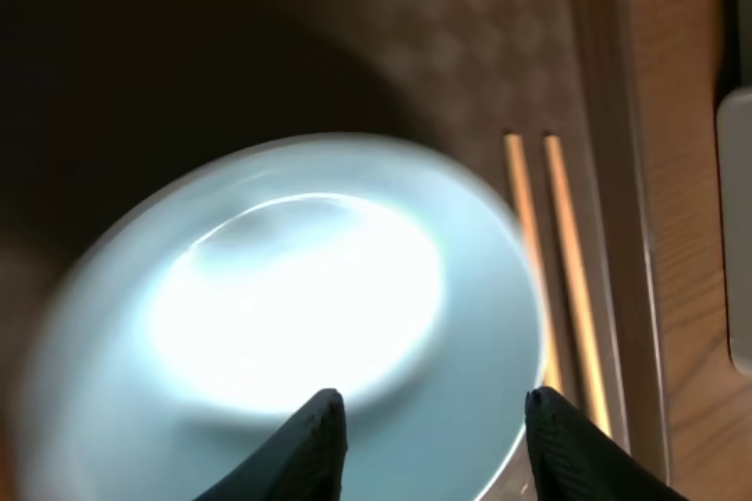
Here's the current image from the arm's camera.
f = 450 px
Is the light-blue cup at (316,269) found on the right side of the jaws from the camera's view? no
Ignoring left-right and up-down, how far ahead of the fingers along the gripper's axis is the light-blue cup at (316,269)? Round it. The light-blue cup at (316,269): 2 in.
